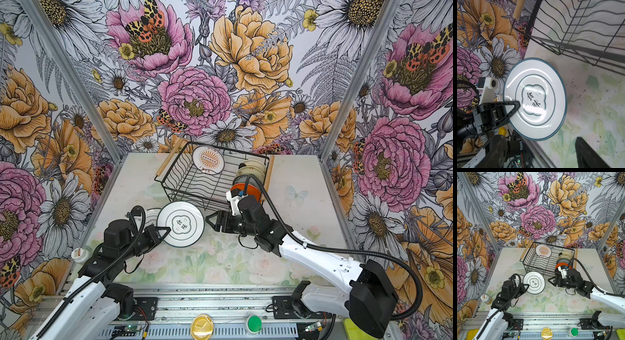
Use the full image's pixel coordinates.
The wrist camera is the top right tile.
- Which sits further from the lens, the held plate at pixel column 537, row 87 or the surface at column 479, row 17?
[A] the surface at column 479, row 17
[B] the held plate at pixel column 537, row 87
- [A]
- What distance separates the surface at column 543, row 123 from the camera?
[A] 0.40 m
[B] 0.22 m
[C] 0.06 m
[D] 0.12 m
- [B]
- Tell me the distance from the viewpoint to the surface at column 556, row 16.
[A] 1.02 m
[B] 2.17 m
[C] 0.48 m
[D] 0.22 m
- [C]
- Which is the more faraway one, the surface at column 499, row 148 or the surface at column 582, row 79?
[A] the surface at column 582, row 79
[B] the surface at column 499, row 148
- [A]
- Range to the surface at column 528, row 80?
[A] 0.03 m
[B] 0.12 m
[C] 0.24 m
[D] 0.06 m
- [C]
